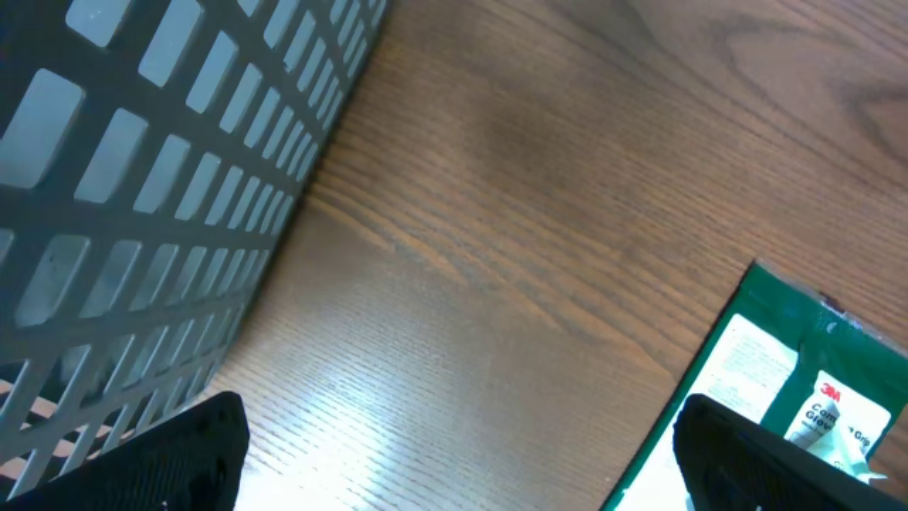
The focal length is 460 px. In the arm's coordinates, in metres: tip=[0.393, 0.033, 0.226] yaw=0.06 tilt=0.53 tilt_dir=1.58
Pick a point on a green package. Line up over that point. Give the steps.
Green package: pixel (796, 366)
Going straight down, the gripper lands at: (443, 328)
Offset right in the picture: about 0.249 m
Offset up in the picture: about -0.024 m
Picture right, in the arm's axes = (cos(yaw), sin(yaw)) = (cos(0.06), sin(0.06)) = (0.998, 0.060)
Picture up, in the arm's axes = (-sin(yaw), cos(yaw)) = (-0.060, 0.998)
Move = offset right * picture right + offset up * picture up = 0.249 * (0.998, 0.060) + (-0.024) * (-0.060, 0.998) = (0.250, -0.009) m
Goal = tip + move = (0.393, 0.033) + (0.250, -0.009) = (0.643, 0.024) m
Length of the move = sqrt(0.250^2 + (-0.009)^2) = 0.250 m
Lined up before moving (within 0.02 m)? 0.250 >= 0.02, so no
